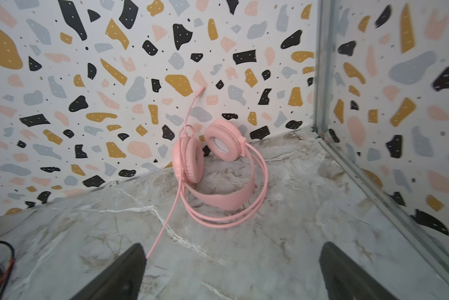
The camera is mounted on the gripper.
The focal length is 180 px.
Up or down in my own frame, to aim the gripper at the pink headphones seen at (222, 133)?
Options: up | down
down
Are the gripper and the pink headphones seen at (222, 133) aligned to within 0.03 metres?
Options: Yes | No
No
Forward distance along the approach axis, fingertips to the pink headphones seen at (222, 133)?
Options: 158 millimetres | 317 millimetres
317 millimetres
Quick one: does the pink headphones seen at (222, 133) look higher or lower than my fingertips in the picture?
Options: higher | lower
higher
